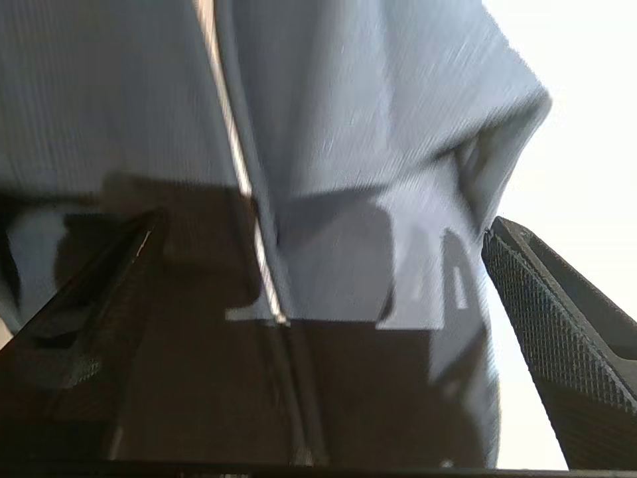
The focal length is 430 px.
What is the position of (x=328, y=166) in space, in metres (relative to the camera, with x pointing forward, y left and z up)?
(0.103, -0.002, 0.017)

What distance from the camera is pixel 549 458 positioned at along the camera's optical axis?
18.6cm

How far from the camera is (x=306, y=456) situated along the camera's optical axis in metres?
0.11

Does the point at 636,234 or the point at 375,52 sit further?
the point at 636,234

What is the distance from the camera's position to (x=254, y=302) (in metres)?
0.11

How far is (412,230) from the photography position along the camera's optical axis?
4.49 inches

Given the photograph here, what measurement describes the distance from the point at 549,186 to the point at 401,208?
0.356 feet

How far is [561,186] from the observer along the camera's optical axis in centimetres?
18.8

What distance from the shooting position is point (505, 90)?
0.322 ft

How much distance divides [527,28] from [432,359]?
5.84 inches

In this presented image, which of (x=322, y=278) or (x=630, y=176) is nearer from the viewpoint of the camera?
(x=322, y=278)

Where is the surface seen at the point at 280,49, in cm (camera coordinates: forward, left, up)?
(10.2, 0.9, 4.5)

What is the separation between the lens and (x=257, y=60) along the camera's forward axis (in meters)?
0.10

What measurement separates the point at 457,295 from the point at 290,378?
49 mm

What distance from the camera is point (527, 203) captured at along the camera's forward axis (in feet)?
0.61

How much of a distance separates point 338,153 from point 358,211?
0.052 feet
